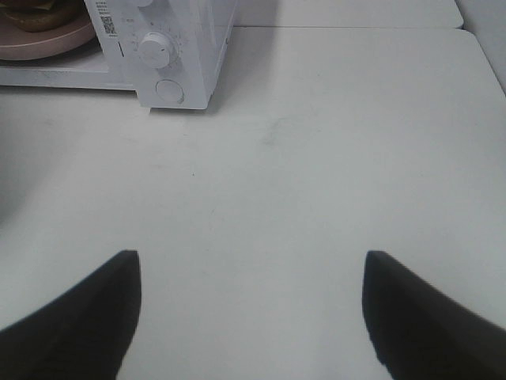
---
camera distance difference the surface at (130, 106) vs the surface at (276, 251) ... 168mm
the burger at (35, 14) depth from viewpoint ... 589mm
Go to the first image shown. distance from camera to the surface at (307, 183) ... 453mm
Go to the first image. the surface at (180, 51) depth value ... 460mm
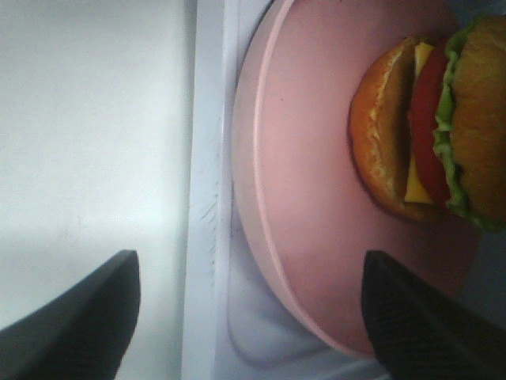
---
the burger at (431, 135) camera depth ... 195mm
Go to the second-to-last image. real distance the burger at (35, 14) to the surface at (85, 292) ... 631mm
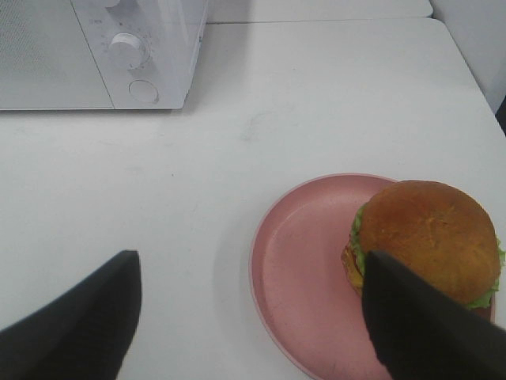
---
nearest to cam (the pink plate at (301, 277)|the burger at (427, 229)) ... The burger
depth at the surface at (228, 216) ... 424mm
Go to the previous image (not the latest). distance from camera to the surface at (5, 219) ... 172mm
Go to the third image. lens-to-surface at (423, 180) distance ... 445mm
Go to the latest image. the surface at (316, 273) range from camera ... 371mm
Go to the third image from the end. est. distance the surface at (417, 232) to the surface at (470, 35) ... 422mm
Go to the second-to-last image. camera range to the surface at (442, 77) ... 195mm
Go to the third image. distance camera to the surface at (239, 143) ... 497mm
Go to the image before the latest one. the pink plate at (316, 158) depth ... 214mm
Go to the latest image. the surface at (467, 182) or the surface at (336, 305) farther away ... The surface at (467, 182)
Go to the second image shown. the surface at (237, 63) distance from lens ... 183mm
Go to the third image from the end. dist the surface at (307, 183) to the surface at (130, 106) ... 281mm
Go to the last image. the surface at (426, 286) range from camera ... 94mm
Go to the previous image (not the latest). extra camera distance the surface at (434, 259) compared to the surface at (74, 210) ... 74mm
